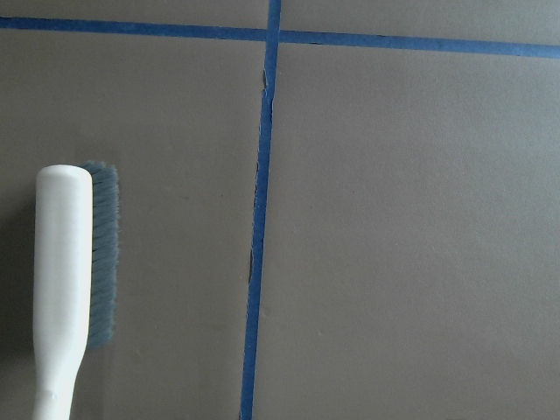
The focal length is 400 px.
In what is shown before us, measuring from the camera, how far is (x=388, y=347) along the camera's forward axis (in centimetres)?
33.1

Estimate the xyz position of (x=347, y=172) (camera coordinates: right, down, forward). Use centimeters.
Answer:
(5.5, -2.9, 33.2)

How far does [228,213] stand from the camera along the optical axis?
0.335 m

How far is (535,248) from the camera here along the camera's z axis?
1.075 ft

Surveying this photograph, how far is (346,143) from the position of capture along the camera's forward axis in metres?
0.331

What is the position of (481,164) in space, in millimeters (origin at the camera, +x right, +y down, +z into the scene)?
(163, -36, 328)

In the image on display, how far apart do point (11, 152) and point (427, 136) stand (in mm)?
347

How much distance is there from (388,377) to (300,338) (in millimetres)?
78

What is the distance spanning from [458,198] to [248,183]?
171 mm

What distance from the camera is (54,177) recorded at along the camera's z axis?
282 millimetres

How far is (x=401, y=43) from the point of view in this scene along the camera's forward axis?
0.329m

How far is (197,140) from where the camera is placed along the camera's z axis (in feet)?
1.099

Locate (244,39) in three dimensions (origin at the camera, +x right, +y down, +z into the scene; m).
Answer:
(-0.030, -0.139, 0.333)

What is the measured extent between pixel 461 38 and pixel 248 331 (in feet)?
0.970

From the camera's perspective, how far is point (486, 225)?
12.94 inches

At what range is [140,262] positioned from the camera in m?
0.339

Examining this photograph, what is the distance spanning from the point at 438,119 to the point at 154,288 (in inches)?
10.73

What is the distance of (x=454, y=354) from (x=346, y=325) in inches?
3.57
